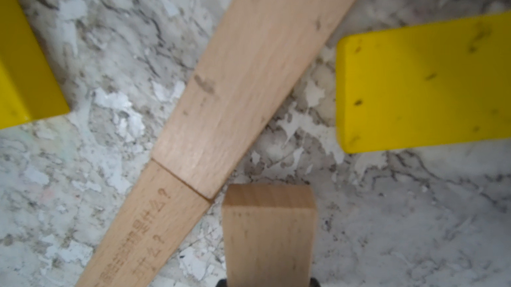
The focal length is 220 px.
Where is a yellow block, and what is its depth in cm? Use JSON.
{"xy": [472, 78], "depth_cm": 5.9}
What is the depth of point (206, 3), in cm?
6.8
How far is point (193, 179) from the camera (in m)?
0.074
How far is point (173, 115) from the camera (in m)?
0.067
